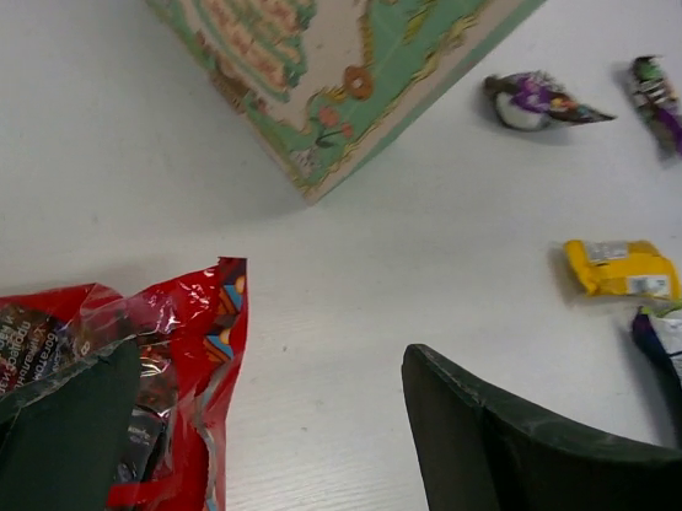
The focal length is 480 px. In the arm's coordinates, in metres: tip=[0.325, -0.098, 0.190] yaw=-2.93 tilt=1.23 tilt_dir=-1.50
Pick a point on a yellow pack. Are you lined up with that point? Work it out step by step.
Yellow pack: at (607, 267)
Where the gripper would land, going straight down: (207, 388)
Gap right in the picture ~ 0.362 m
Gap up in the picture ~ 0.132 m
Picture right, in the arm's axes = (cos(yaw), sin(yaw)) = (cos(-2.93), sin(-2.93)) = (-0.978, -0.210)
Picture up, in the arm's axes = (-sin(yaw), cos(yaw)) = (0.210, -0.978)
Move = gap right * picture right + gap up * picture up = 0.362 * (-0.978, -0.210) + 0.132 * (0.210, -0.978) = (-0.326, -0.205) m
New position = tip + move = (0.325, -0.098) + (-0.326, -0.205) = (-0.001, -0.303) m
Length of the move = sqrt((-0.326)**2 + (-0.205)**2) = 0.385 m
Lined up (within 0.02 m)? 0.385 >= 0.02, so no
